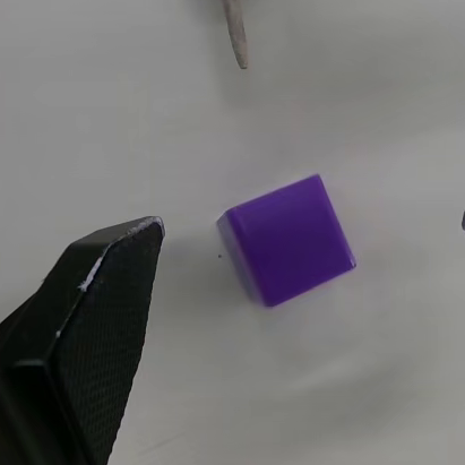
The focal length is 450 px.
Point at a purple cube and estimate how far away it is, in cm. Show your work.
Location: (284, 238)
Endpoints: (266, 194), (306, 291)
Apparent size = sqrt((306 - 266)^2 + (291 - 194)^2) = 105 px
Actual size: about 2.9 cm
Distance = focal length * actual size / apparent size = 450 * 2.9 / 105 = 12.4 cm
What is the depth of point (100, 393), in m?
0.07
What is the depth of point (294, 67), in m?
0.16
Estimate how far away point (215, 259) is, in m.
0.14
